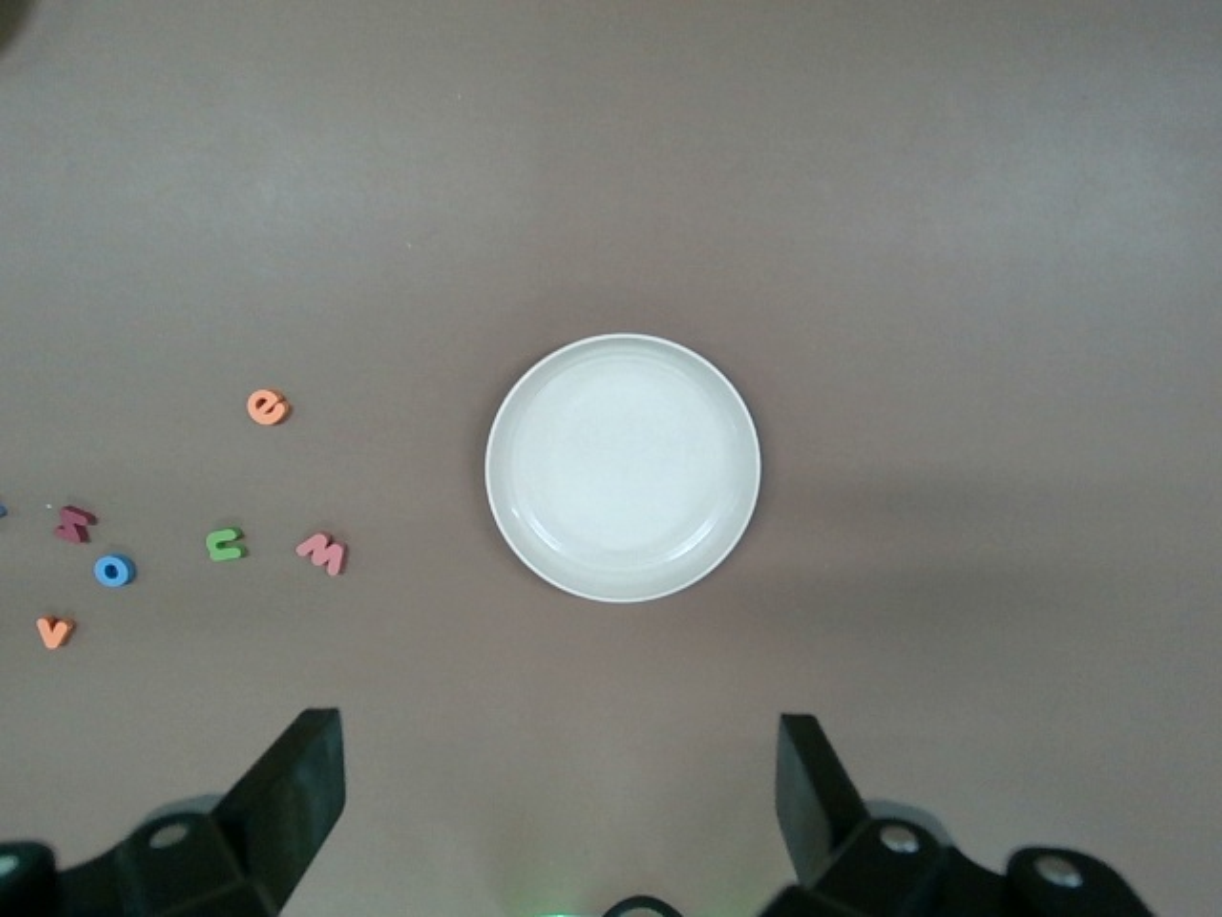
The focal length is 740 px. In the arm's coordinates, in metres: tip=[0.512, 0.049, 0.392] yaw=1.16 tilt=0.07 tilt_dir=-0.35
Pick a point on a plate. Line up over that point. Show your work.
Plate: pixel (621, 467)
Going straight down, the gripper lands at: (593, 445)
Offset right in the picture ~ 0.020 m
Offset up in the picture ~ -0.016 m
Picture right, in the arm's axes = (cos(yaw), sin(yaw)) = (cos(1.16), sin(1.16)) = (0.399, 0.917)
Picture up, in the arm's axes = (-sin(yaw), cos(yaw)) = (-0.917, 0.399)
Move = offset right * picture right + offset up * picture up = 0.020 * (0.399, 0.917) + (-0.016) * (-0.917, 0.399) = (0.023, 0.012) m
Target = tip + move = (0.512, 0.049) + (0.023, 0.012) = (0.535, 0.061) m
Distance to move = sqrt(0.023**2 + 0.012**2) = 0.026 m
Lined up to begin with (within 0.02 m)? 0.026 >= 0.02, so no
